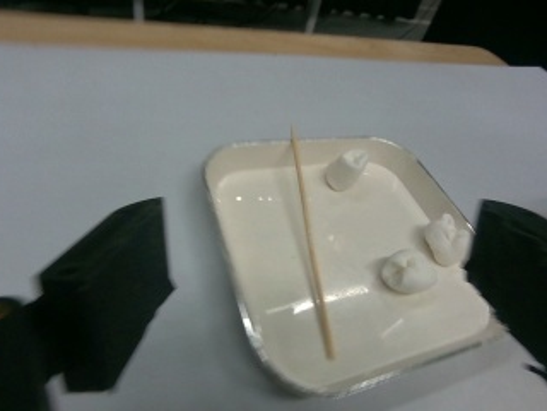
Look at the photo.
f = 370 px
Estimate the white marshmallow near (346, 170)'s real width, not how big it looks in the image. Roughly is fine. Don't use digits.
Two centimetres
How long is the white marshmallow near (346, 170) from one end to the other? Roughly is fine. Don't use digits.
Three centimetres
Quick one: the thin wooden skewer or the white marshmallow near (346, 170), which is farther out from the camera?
The white marshmallow
